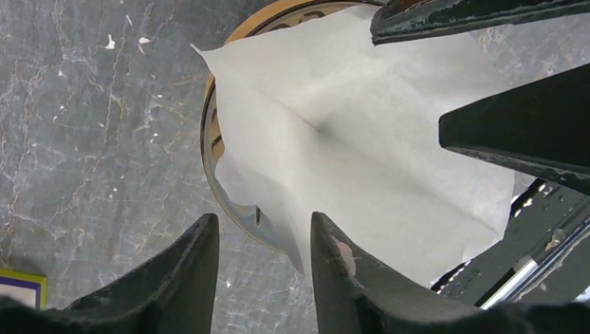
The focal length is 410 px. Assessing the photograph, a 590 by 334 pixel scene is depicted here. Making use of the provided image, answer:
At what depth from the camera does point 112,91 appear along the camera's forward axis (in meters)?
0.308

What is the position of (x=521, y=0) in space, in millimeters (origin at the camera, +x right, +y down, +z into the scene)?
(43, -32, 80)

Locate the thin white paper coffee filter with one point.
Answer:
[354, 151]

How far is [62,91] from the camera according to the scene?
12.00 inches

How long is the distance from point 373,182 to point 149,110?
21.2 centimetres

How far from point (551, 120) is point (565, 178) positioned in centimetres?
1.7

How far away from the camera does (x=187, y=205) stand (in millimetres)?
345

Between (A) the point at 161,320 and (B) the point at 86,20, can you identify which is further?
(B) the point at 86,20

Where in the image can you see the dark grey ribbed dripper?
[215, 155]

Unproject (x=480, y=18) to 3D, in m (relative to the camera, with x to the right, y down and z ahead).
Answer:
(0.039, -0.031, 0.089)

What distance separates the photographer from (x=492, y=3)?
85 mm

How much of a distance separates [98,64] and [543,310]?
1.078ft

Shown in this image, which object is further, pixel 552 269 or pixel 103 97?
pixel 552 269

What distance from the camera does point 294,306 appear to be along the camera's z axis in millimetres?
388

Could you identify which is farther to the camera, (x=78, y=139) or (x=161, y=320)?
(x=78, y=139)

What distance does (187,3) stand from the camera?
294 millimetres

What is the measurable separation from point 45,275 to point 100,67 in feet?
0.650

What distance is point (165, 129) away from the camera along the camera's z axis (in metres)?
0.322

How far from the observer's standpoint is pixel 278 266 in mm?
372
